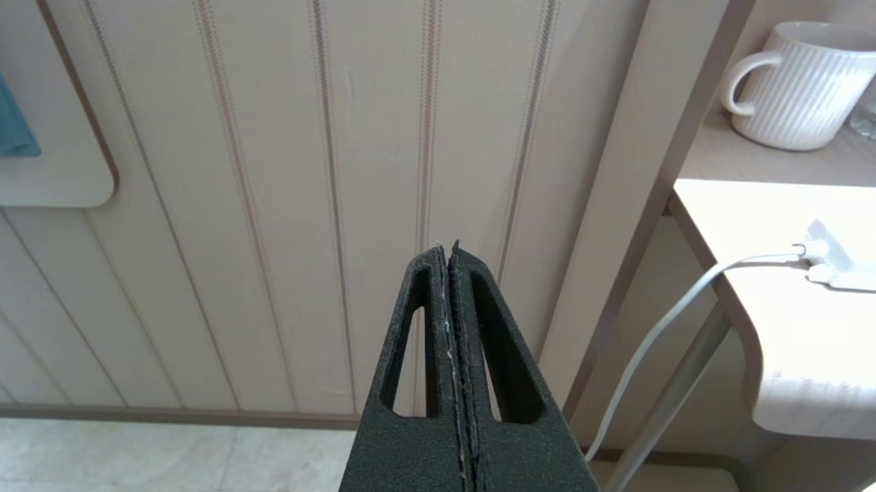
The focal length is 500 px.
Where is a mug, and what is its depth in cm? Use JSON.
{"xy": [801, 81], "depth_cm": 42.7}
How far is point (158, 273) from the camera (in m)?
0.718
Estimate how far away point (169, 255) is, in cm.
69.7
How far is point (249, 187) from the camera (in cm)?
62.6
